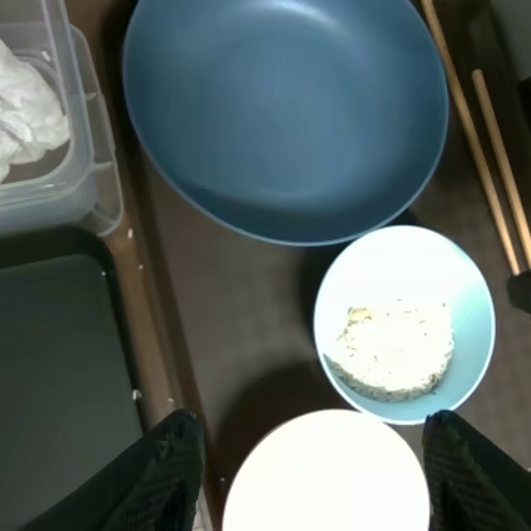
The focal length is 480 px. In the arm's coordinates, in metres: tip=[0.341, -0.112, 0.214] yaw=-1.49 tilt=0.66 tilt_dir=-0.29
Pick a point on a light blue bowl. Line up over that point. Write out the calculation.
Light blue bowl: at (404, 264)
Spot straight below the gripper: (216, 371)
Gap right in the picture ≈ 0.122 m
Gap up in the picture ≈ 0.071 m
Picture right, in the arm's axes = (cos(yaw), sin(yaw)) = (cos(-1.49), sin(-1.49)) = (0.081, -0.997)
Picture up, in the arm's axes = (-sin(yaw), cos(yaw)) = (0.997, 0.081)
Move = gap right * picture right + gap up * picture up = 0.122 * (0.081, -0.997) + 0.071 * (0.997, 0.081) = (0.081, -0.116) m
Goal = tip + move = (0.341, -0.112) + (0.081, -0.116) = (0.422, -0.228) m
Length of the move = sqrt(0.081^2 + (-0.116)^2) = 0.141 m
Already lined up (within 0.02 m)? 0.141 >= 0.02, so no
